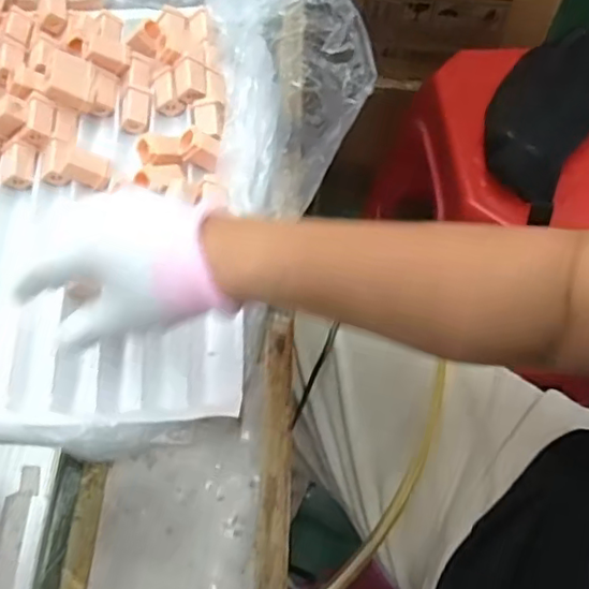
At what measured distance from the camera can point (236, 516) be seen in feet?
1.300

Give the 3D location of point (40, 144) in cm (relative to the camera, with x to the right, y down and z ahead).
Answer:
(-20.0, -11.8, 50.1)

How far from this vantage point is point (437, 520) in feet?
1.640

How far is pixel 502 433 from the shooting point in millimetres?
506

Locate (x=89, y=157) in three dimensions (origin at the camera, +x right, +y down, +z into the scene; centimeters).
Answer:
(-15.7, -10.5, 48.9)

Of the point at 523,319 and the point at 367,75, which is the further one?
the point at 367,75

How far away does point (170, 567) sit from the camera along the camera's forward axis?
38.0 cm

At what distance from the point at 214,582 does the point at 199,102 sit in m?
0.357

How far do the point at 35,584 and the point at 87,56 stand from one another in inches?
15.55

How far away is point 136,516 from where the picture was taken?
0.393 metres

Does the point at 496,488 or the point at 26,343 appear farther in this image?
the point at 496,488

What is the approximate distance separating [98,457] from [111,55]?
0.329 m

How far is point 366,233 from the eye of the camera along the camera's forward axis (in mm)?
361

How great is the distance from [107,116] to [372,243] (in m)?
0.294

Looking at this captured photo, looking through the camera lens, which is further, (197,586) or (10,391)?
(10,391)

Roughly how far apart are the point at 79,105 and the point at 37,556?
343mm

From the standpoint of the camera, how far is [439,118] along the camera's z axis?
809 mm

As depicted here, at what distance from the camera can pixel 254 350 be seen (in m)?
0.445

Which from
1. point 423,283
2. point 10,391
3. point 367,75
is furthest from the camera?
point 367,75

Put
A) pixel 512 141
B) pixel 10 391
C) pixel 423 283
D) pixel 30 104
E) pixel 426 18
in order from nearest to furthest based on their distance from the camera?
pixel 423 283, pixel 10 391, pixel 30 104, pixel 512 141, pixel 426 18

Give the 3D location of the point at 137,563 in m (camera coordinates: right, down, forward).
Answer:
(-0.093, 0.160, 0.380)

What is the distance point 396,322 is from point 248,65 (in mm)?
263

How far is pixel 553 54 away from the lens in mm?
758
